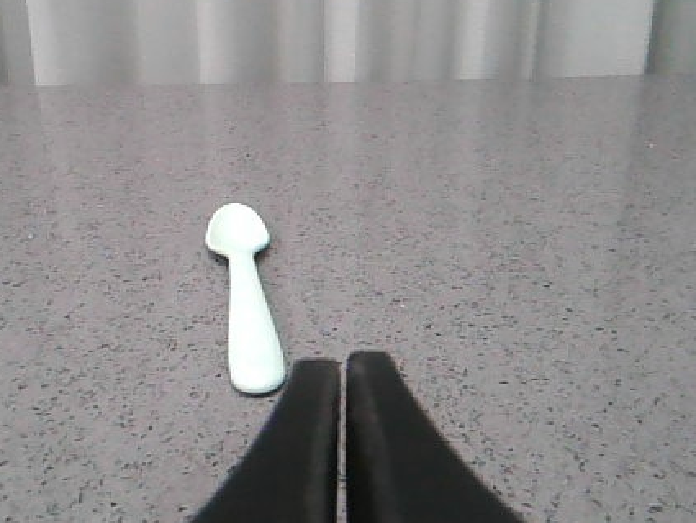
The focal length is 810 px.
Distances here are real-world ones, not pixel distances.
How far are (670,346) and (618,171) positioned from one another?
0.218m

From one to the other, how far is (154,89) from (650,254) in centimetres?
46.0

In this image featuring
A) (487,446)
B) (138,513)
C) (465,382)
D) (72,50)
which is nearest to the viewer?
(138,513)

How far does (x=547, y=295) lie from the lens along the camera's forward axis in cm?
39.0

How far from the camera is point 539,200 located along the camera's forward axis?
0.497m

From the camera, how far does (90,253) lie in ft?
1.389

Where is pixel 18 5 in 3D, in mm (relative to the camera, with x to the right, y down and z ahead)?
(-296, -230, 715)

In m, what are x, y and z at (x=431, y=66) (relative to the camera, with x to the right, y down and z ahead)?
(0.081, -0.190, 0.782)

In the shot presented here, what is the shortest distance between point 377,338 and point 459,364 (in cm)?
3.8

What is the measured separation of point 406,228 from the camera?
1.500 ft

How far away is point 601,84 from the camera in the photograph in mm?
748

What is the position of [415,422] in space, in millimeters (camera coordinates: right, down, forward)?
(8, 19, 97)

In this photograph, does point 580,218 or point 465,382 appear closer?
point 465,382

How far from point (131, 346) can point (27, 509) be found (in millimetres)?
93

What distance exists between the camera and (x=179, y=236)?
443 millimetres

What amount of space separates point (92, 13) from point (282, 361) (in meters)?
0.522

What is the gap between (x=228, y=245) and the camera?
413mm

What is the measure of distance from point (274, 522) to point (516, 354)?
28.0 centimetres

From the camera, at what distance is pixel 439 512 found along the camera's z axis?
7.9cm

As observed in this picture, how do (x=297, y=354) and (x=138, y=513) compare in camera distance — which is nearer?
(x=138, y=513)

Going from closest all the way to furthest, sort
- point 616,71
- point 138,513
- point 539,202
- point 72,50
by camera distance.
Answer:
1. point 138,513
2. point 539,202
3. point 72,50
4. point 616,71

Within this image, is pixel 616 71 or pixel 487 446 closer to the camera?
pixel 487 446

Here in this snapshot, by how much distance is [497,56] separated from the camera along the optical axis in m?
0.767
